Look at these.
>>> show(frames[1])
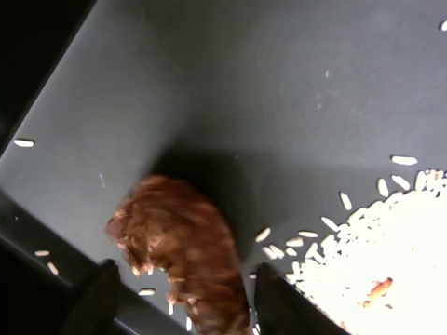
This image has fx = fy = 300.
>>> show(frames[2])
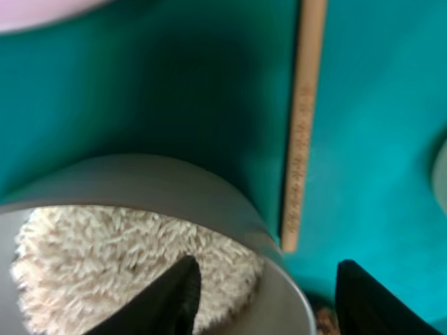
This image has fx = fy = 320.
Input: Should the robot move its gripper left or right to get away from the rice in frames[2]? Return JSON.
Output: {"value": "right"}
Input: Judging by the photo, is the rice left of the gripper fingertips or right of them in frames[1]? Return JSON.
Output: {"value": "right"}
